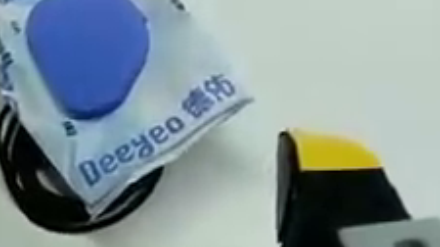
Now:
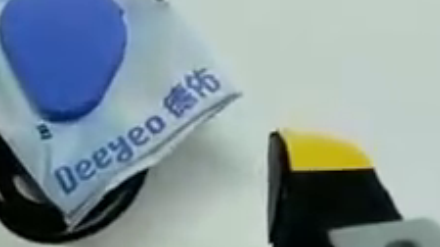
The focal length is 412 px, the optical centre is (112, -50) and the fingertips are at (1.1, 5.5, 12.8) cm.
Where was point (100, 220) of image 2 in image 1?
[119, 212]
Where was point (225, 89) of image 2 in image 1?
[240, 94]
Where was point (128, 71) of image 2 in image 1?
[149, 75]
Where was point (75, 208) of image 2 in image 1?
[98, 199]
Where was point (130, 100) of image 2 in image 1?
[151, 102]
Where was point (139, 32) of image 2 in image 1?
[161, 38]
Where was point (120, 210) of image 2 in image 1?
[137, 204]
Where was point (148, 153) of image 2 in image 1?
[167, 150]
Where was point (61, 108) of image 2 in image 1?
[87, 107]
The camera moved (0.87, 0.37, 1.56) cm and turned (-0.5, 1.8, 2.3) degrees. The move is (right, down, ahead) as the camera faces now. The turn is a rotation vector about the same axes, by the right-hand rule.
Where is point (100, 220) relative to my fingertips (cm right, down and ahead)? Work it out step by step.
Same point in image 1: (119, 212)
Lens distortion: too large to triangulate
Estimated depth ≈ 17.8 cm
Right of the camera ≈ -0.6 cm
Down from the camera ≈ 13.8 cm
Offset = (right, down, depth) - fingertips = (-0.6, 13.8, 17.8) - (1.1, 5.5, 12.8) = (-1.7, 8.3, 5.0) cm
Between the fingers? no
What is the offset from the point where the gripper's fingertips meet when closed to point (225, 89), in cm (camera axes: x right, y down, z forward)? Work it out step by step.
Same point in image 1: (240, 94)
Lens distortion: too large to triangulate
Estimated depth ≈ 17.5 cm
Right of the camera ≈ 5.1 cm
Down from the camera ≈ 6.3 cm
Offset = (right, down, depth) - fingertips = (5.1, 6.3, 17.5) - (1.1, 5.5, 12.8) = (4.0, 0.8, 4.7) cm
Between the fingers? no
